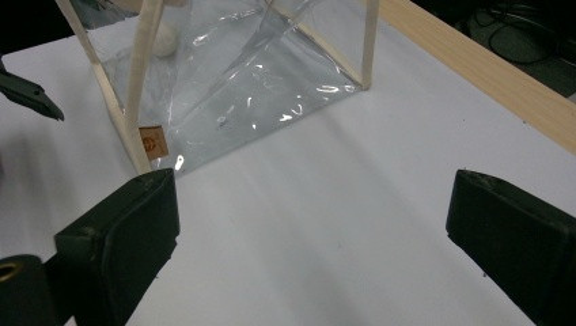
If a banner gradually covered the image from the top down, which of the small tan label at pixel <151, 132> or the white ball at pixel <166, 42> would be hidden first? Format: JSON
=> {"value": "the white ball"}
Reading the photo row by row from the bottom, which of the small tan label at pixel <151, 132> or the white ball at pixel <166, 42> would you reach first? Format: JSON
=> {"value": "the small tan label"}
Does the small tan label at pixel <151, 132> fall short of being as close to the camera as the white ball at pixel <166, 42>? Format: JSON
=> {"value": "no"}
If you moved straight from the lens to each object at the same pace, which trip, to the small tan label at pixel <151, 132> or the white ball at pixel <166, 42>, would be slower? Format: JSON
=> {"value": "the white ball"}
